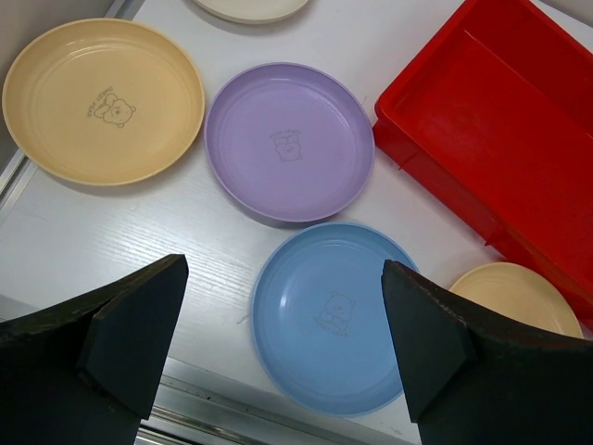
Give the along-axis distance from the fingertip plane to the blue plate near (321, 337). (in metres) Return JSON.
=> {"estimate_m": 0.074}
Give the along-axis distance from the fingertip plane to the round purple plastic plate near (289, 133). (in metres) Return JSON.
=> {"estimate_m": 0.285}
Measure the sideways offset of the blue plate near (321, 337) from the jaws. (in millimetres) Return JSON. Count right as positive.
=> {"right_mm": 33}
